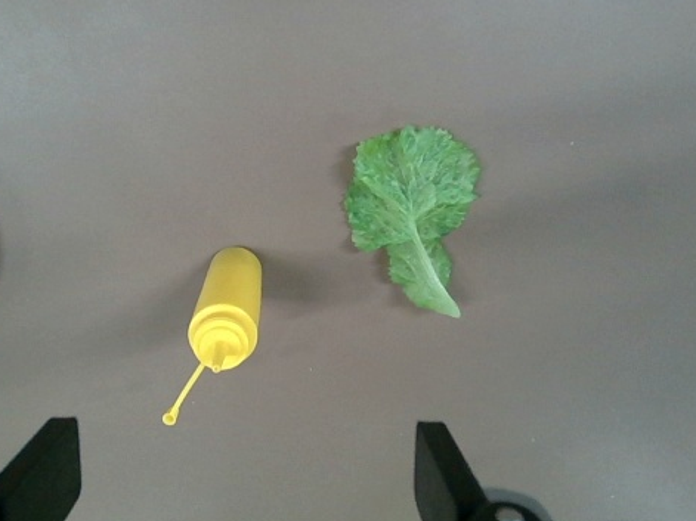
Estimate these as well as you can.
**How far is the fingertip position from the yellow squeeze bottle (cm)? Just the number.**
22.1

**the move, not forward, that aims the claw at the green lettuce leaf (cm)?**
11.5 right; 4.9 up

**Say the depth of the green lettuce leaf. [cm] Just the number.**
48.5

